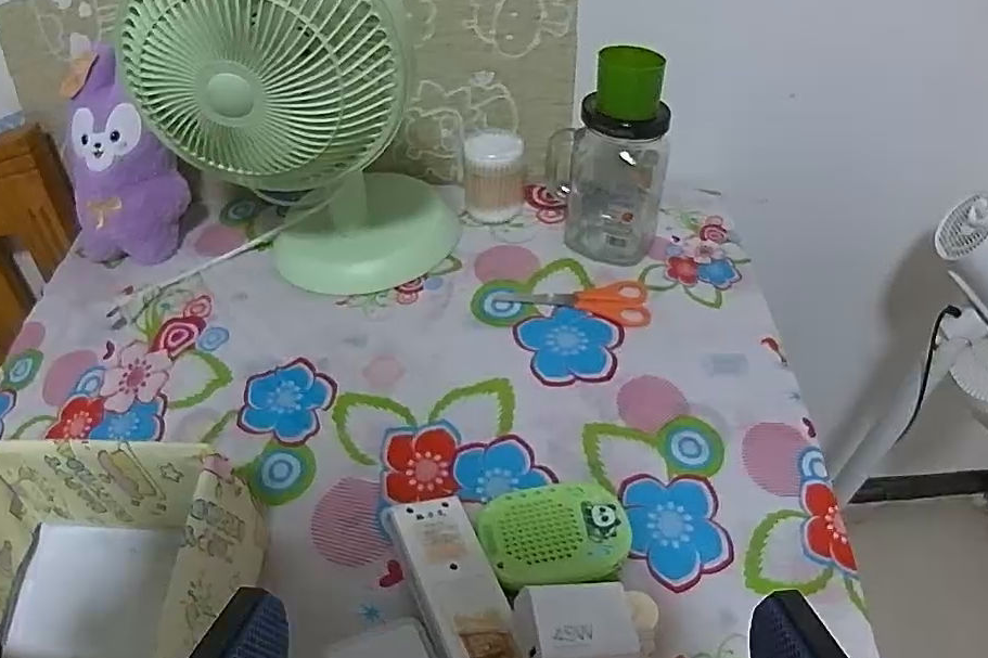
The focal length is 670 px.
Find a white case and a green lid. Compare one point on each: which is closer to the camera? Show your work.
White case: at (453, 584), depth ~ 36.3 cm
Green lid: at (628, 75), depth ~ 44.7 cm
Depths: 36.3 < 44.7
Closer: white case
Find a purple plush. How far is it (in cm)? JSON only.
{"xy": [128, 183], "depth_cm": 52.3}
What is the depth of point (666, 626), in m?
0.38
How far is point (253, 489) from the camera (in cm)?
42.8
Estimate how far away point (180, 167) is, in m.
0.61
